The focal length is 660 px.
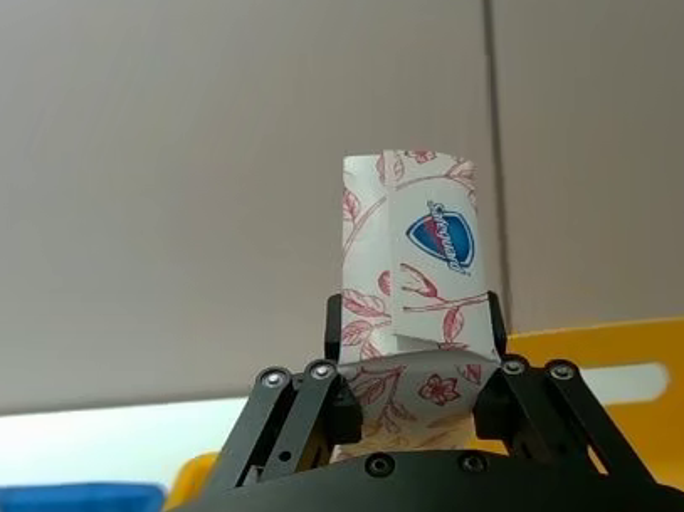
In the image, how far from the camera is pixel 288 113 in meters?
0.437

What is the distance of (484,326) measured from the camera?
0.154 m

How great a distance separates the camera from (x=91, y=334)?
534 millimetres

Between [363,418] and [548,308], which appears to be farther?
[548,308]

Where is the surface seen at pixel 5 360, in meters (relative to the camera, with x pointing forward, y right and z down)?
(0.553, -0.272, 0.084)

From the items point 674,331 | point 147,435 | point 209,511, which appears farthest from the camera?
point 147,435

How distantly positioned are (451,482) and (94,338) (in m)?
0.472

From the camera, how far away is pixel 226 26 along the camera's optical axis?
1.370 ft

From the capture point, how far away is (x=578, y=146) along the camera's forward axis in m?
0.426

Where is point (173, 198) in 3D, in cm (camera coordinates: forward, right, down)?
(47.2, -11.7, -4.0)

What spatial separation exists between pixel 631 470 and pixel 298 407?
0.229 feet

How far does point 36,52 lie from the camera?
437mm

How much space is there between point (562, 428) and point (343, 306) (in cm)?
5.6

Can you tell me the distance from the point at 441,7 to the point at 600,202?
0.170 metres

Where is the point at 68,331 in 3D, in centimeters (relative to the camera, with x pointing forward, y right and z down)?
(53.5, -21.5, 5.9)

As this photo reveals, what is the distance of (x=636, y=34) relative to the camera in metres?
0.391

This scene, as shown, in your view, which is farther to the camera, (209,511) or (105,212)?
(105,212)

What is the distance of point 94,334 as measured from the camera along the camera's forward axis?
1.752 feet

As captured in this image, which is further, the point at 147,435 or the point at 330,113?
the point at 147,435

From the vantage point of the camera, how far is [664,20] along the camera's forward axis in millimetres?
385

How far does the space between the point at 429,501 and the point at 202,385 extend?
46.1 cm

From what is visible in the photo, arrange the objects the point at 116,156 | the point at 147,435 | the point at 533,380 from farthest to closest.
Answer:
the point at 147,435 > the point at 116,156 > the point at 533,380
